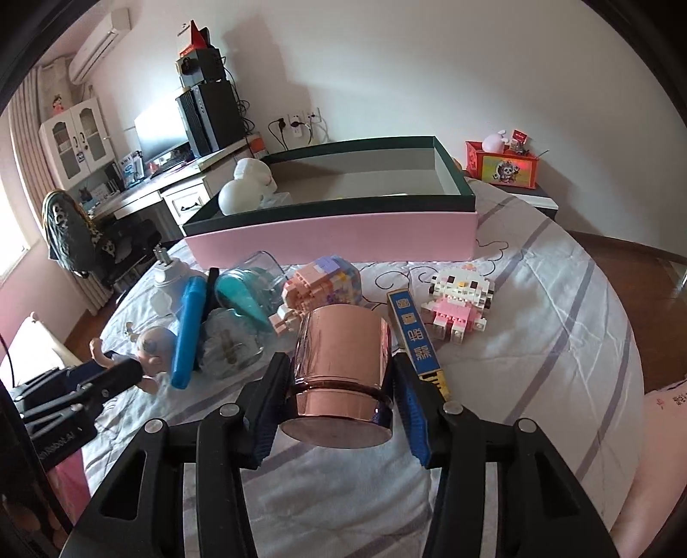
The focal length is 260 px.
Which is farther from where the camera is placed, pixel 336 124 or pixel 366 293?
pixel 336 124

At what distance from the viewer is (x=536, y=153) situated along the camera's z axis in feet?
3.043

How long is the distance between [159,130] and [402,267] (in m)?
1.732

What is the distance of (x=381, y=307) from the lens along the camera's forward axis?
18.1 cm

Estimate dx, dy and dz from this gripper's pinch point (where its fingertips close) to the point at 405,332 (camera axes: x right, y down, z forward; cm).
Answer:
(3.5, -1.6, 1.1)

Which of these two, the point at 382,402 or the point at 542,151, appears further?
the point at 542,151

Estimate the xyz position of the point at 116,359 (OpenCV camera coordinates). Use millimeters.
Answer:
(-150, 44, 128)

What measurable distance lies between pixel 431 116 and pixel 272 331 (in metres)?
1.284

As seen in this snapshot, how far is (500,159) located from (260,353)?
3.947 feet

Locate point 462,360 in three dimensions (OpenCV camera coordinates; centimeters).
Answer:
(7.1, 3.8, 13.7)

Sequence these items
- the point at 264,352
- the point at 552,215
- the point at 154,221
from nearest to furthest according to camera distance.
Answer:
the point at 264,352, the point at 552,215, the point at 154,221

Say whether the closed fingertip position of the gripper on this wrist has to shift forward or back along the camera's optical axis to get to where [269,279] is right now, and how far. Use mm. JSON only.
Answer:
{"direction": "forward", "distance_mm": 36}

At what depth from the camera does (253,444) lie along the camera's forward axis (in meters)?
0.064

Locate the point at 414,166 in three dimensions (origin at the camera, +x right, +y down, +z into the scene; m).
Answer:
(0.114, -0.193, 0.354)

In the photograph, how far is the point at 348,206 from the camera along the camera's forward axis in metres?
0.190

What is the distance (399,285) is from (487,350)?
8.1 centimetres

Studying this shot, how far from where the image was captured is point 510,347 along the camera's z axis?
0.438 feet

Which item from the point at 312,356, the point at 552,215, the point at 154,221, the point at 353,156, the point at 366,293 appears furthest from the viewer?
the point at 154,221

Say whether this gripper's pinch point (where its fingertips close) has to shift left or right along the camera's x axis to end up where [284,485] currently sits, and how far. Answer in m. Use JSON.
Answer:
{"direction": "left", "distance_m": 0.028}

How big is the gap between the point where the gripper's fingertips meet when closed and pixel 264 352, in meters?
0.065

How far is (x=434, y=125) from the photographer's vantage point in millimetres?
1016

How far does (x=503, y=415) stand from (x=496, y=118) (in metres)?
1.373

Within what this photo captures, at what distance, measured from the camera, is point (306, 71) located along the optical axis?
0.936 meters

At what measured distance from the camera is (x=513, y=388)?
0.115 meters

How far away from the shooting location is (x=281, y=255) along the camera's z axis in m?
0.233

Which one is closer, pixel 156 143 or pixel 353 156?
pixel 353 156

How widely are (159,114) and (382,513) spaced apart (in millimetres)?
1828
